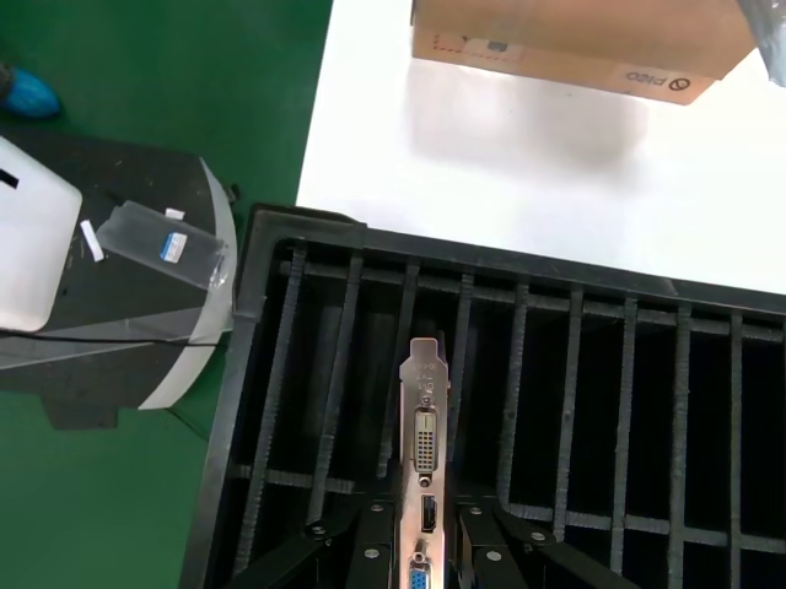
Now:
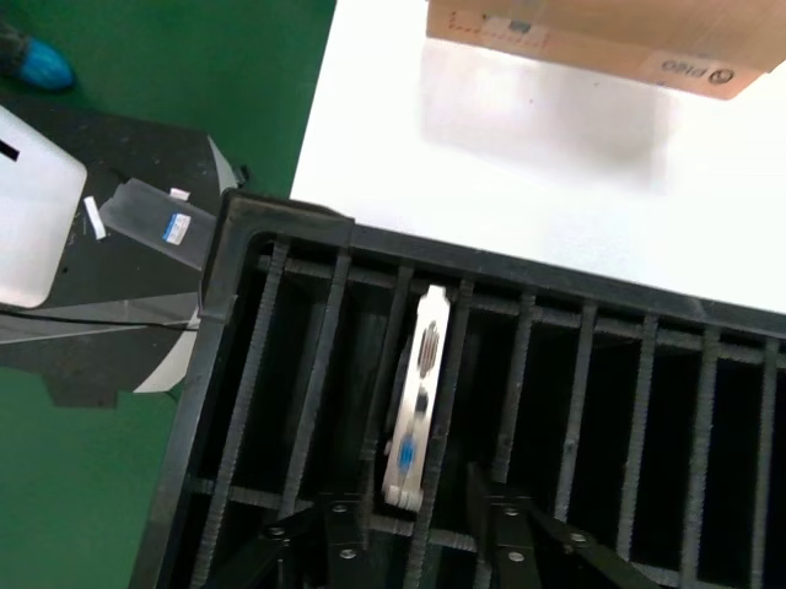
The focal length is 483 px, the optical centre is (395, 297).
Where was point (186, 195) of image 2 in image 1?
[180, 215]
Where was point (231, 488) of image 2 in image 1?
[267, 472]
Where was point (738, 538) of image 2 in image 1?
[718, 487]
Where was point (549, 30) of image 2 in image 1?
[524, 48]
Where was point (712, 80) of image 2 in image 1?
[672, 88]
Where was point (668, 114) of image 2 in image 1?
[636, 120]
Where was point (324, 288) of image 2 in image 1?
[340, 288]
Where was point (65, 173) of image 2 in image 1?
[62, 198]
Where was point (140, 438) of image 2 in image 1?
[143, 457]
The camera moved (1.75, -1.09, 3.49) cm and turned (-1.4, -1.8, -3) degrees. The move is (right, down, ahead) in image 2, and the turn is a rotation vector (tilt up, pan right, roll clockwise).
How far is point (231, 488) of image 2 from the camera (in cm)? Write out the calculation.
Match in image 1: (267, 472)
Lens distortion: small
With the camera's turn undone = (267, 472) rotated by (1.4, 1.8, 3) degrees = (276, 451)
Parallax in x = 276 − 231 = 45 px
Pixels from centre = 276 − 395 = -119 px
Depth = (focal length × move right − pixels from centre × move ahead) ÷ parallax = (483 × 1.75 − (-119) × 3.49) ÷ 45 = (845.25 − (-415.31)) ÷ 45 = 1260.56 ÷ 45 = 28.0 cm
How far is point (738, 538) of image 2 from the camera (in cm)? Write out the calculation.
Match in image 1: (718, 487)
Lens distortion: small
With the camera's turn undone = (718, 487) rotated by (1.4, 1.8, 3) degrees = (727, 495)
Parallax in y = 495 − 538 = -43 px
Pixels from centre = 495 − 297 = 198 px
Depth = (focal length × move down − pixels from centre × move ahead) ÷ parallax = (483 × (-1.09) − 198 × 3.49) ÷ (-43) = (-526.47 − 691.02) ÷ (-43) = -1217.49 ÷ (-43) = 28.3 cm
